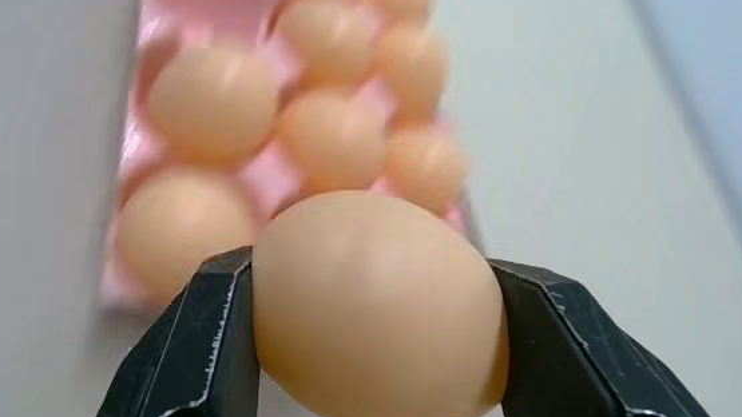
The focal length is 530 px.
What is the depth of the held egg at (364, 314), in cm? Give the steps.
Actual size ~ 4.1 cm
Opposite edges: (254, 314), (504, 314)
Apparent size = 504 - 254 = 250 px
Depth = focal length * actual size / apparent size = 530 * 4.1 / 250 = 8.7 cm
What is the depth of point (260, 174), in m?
0.171
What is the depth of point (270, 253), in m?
0.090
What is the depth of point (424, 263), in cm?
8.4
